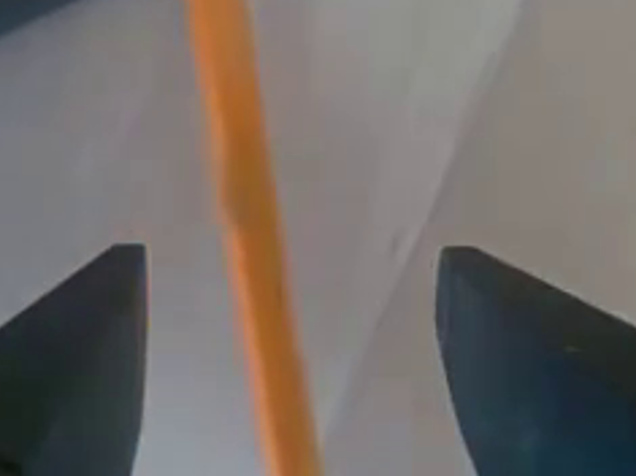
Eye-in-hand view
sensor-to-surface at (277, 304) distance: 13.9 cm
the surface at (158, 96) camera range: 13.3 cm
Euclidean distance the surface at (277, 304) to the surface at (225, 425): 2.4 cm
the surface at (236, 296) observed depth: 13.8 cm
sensor-to-surface at (169, 123) distance: 13.4 cm
